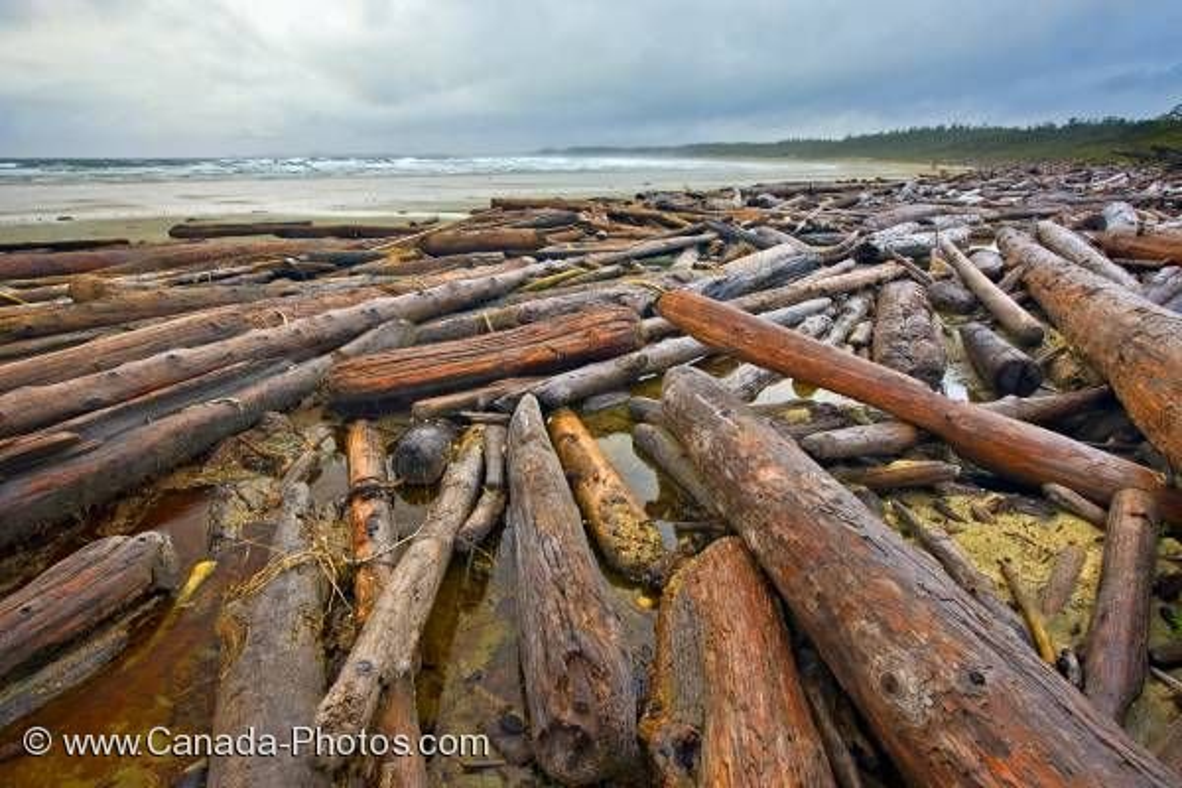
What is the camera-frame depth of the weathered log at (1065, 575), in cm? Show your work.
Edges: (1079, 544), (1045, 615)
True size parallel to the image plane ~ 39.3 cm
Size in the image = sqrt((1079 - 1045)**2 + (615 - 544)**2) = 79 px
Focal length ~ 620 px
Distance from the camera = focal length * true size / size in the image = 620 * 39.3 / 79 = 308.4 cm
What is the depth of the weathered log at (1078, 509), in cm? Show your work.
Edges: (1042, 486), (1106, 520)
True size parallel to the image plane ~ 41.5 cm
Size in the image = sqrt((1106 - 1042)**2 + (520 - 486)**2) = 72 px
Distance from the camera = focal length * true size / size in the image = 620 * 41.5 / 72 = 357.4 cm
